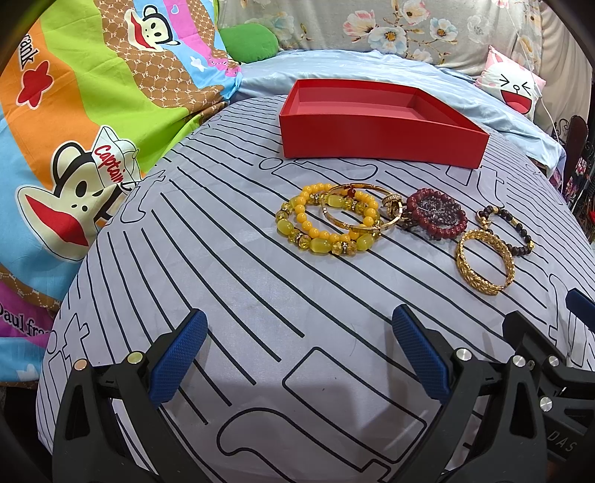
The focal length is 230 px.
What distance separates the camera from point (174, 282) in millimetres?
142

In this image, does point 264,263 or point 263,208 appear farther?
point 263,208

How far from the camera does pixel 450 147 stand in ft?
0.635

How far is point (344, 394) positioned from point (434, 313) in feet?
0.233

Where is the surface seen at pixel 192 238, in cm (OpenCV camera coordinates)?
(-8.4, -0.2, 16.9)

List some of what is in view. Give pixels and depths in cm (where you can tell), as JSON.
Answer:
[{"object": "red box", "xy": [379, 139], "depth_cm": 20.2}, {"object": "yellow bead bracelets", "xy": [320, 227]}, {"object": "ring", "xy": [392, 204]}, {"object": "thin gold bangle", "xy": [363, 214]}]

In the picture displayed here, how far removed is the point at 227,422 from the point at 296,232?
127mm

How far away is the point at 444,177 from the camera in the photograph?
0.200 metres

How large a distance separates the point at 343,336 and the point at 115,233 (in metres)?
0.227

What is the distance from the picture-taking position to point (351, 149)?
21.4cm

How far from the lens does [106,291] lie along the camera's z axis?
0.448 ft

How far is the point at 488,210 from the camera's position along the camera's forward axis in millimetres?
156

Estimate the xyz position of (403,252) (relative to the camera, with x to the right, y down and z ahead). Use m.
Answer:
(0.074, 0.008, 0.147)

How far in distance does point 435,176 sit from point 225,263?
0.216 m

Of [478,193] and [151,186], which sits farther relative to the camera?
[151,186]

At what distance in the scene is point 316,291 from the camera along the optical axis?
13.4cm

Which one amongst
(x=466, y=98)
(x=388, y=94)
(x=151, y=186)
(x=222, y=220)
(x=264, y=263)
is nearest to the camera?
(x=264, y=263)

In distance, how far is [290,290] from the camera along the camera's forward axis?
13.5cm
